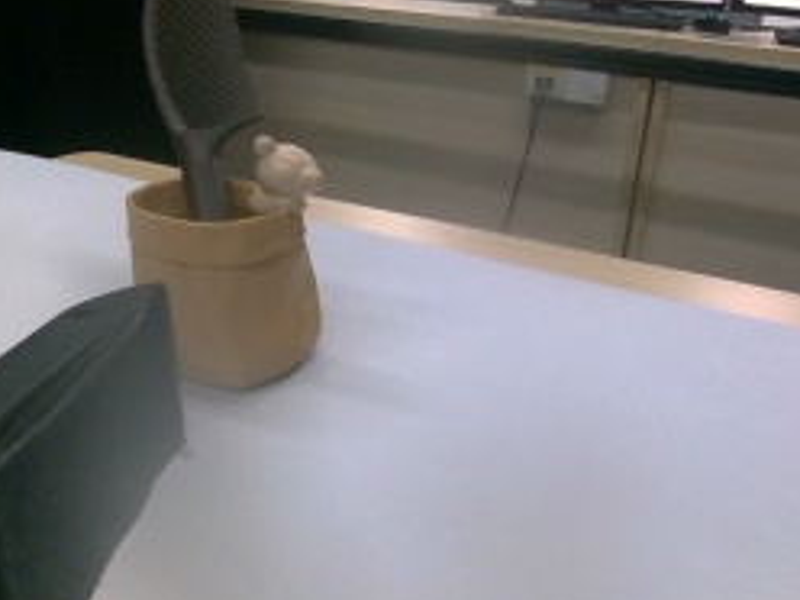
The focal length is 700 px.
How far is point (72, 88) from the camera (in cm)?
135.5
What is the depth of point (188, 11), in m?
0.353
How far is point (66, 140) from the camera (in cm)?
137.2
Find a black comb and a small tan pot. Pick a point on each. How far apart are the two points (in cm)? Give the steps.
Black comb: pixel (201, 79), depth: about 34.3 cm
Small tan pot: pixel (224, 285), depth: about 29.0 cm
Gap across the image: about 10.3 cm
Depth gap = 34.3 - 29.0 = 5.3 cm
Total distance = sqrt(gap across the image^2 + depth gap^2) = sqrt(10.3^2 + 5.3^2) = 11.6 cm
